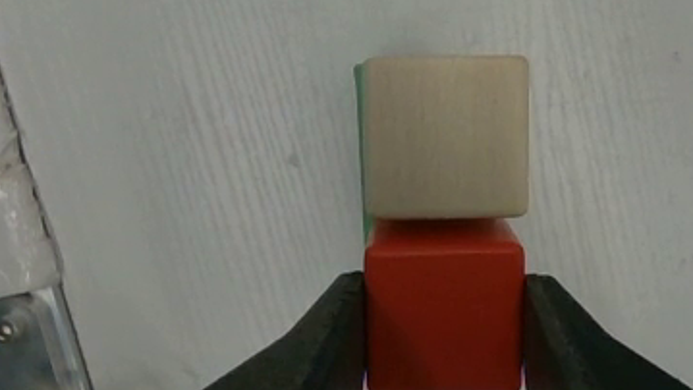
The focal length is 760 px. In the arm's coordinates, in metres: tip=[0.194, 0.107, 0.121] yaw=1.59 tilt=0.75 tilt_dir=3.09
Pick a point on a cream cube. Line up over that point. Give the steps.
Cream cube: at (443, 136)
Spot straight below the gripper: (450, 273)
Error right in the picture ≈ -0.001 m
Error up in the picture ≈ 0.028 m
Picture right, in the arm's axes = (cos(yaw), sin(yaw)) = (cos(1.59), sin(1.59)) = (-0.019, 1.000)
Picture up, in the arm's axes = (-sin(yaw), cos(yaw)) = (-1.000, -0.019)
Move = error right × picture right + error up × picture up = -0.001 × (-0.019, 1.000) + 0.028 × (-1.000, -0.019) = (-0.028, -0.002) m
Target = tip + move = (0.194, 0.107) + (-0.028, -0.002) = (0.166, 0.105) m
Distance to move = √((-0.028)² + (-0.002)²) = 0.028 m
Lined up before the move (within 0.02 m)? 0.028 ≥ 0.02, so no
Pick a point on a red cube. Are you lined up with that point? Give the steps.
Red cube: at (443, 307)
Spot straight below the gripper: (450, 273)
Error right in the picture ≈ -0.002 m
Error up in the picture ≈ -0.001 m
Picture right, in the arm's axes = (cos(yaw), sin(yaw)) = (cos(1.59), sin(1.59)) = (-0.019, 1.000)
Picture up, in the arm's axes = (-sin(yaw), cos(yaw)) = (-1.000, -0.019)
Move = error right × picture right + error up × picture up = -0.002 × (-0.019, 1.000) + (-0.001) × (-1.000, -0.019) = (0.001, -0.002) m
Target = tip + move = (0.194, 0.107) + (0.001, -0.002) = (0.195, 0.105) m
Distance to move = √(0.001² + (-0.002)²) = 0.002 m
Lined up (within 0.02 m)? 0.002 < 0.02, so yes
